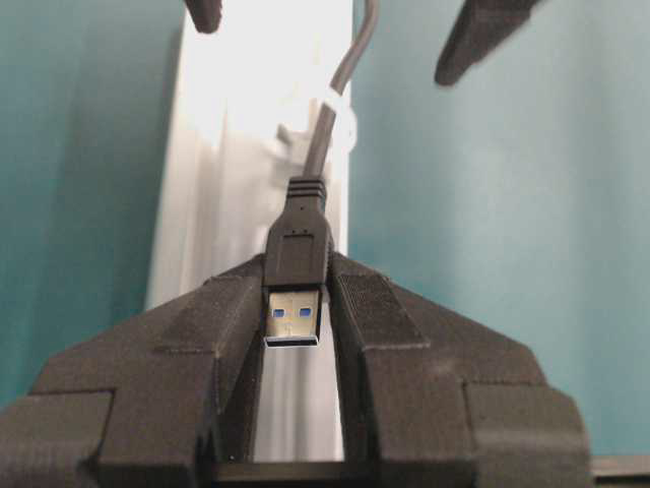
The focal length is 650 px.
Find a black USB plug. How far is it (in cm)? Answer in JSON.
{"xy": [299, 244], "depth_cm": 15.5}
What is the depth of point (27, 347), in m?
0.214
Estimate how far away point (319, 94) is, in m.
0.219
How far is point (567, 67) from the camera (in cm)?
26.5
